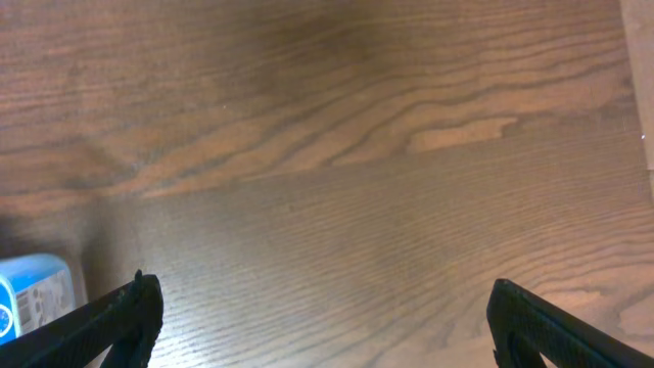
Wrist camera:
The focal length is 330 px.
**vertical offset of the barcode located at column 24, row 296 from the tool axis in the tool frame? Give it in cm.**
down: 6.8 cm

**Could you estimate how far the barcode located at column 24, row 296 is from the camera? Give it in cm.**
19.1 cm

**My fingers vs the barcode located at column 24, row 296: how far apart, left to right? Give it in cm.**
left: 17.4 cm

